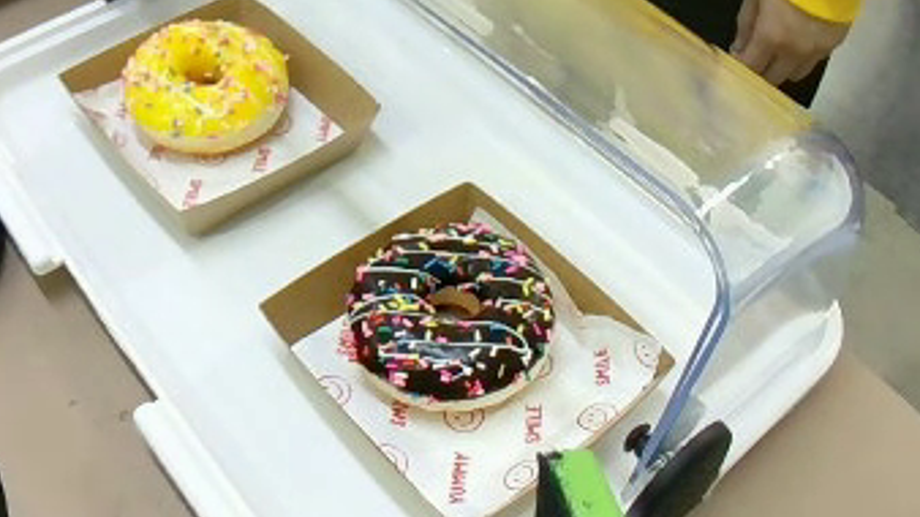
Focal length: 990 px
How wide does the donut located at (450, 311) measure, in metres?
0.094 metres

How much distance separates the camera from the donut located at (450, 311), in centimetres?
45.1 centimetres

